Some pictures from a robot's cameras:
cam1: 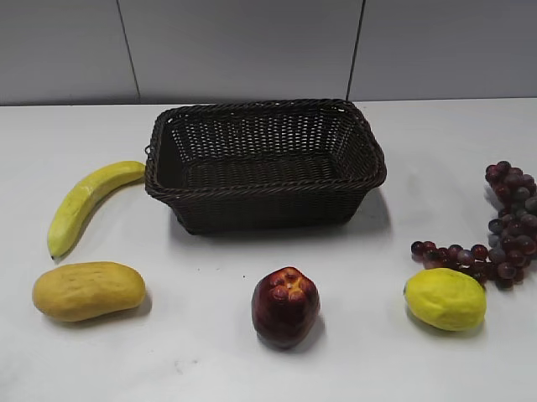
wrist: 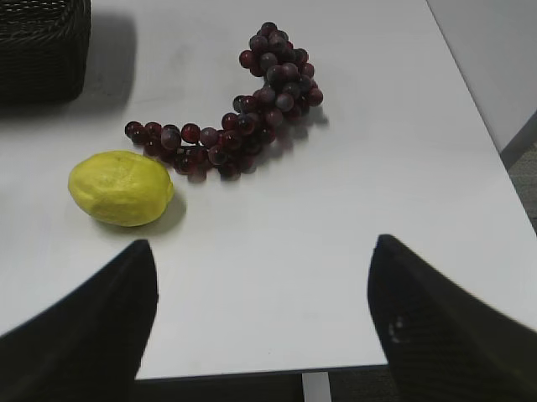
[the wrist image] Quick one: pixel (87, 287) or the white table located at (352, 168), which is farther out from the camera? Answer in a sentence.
Of the two, the white table located at (352, 168) and pixel (87, 287), the farther is the white table located at (352, 168).
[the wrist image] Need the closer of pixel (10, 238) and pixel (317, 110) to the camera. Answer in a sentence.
For pixel (10, 238) versus pixel (317, 110), closer to the camera is pixel (10, 238).
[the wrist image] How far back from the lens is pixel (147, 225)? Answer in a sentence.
The estimated depth of pixel (147, 225) from the camera is 365 millimetres.
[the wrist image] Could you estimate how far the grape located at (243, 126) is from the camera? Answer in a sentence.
Measured from the camera, the grape located at (243, 126) is 367 millimetres away.
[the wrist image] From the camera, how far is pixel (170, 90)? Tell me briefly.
In camera coordinates, pixel (170, 90) has a depth of 475 millimetres.
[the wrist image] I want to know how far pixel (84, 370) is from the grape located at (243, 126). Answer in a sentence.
Measured in 3D, the distance from pixel (84, 370) to the grape located at (243, 126) is 304 millimetres.
